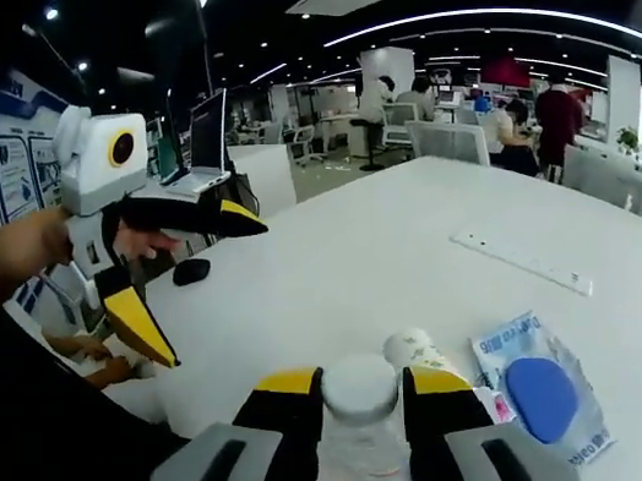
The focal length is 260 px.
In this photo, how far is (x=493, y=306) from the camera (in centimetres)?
14.4

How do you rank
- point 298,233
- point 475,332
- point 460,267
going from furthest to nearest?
1. point 298,233
2. point 460,267
3. point 475,332

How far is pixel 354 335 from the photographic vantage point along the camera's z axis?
0.511ft

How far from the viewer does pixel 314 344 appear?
15.7cm

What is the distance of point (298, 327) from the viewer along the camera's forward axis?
0.552 feet

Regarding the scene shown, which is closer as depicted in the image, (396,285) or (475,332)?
(475,332)

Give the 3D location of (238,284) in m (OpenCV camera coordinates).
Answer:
(-0.069, 0.036, 0.206)

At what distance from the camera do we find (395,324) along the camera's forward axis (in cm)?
15.4

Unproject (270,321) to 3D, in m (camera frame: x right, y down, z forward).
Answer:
(-0.037, 0.057, 0.176)

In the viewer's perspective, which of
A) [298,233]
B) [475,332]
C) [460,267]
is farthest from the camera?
[298,233]

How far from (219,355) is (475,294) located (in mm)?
186

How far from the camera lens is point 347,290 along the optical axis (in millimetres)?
181

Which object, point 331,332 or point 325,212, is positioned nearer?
point 331,332

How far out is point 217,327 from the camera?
0.588 ft

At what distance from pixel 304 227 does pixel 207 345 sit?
135 mm

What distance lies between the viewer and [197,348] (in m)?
0.169

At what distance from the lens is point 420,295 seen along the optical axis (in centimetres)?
16.4

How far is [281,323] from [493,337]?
14.0cm

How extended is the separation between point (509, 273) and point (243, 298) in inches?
8.19

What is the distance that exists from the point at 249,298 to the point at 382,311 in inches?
4.00

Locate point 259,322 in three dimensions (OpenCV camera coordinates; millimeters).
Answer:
(-46, 58, 177)

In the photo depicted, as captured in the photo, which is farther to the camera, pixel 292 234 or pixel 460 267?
pixel 292 234

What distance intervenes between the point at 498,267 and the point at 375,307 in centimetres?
10.2
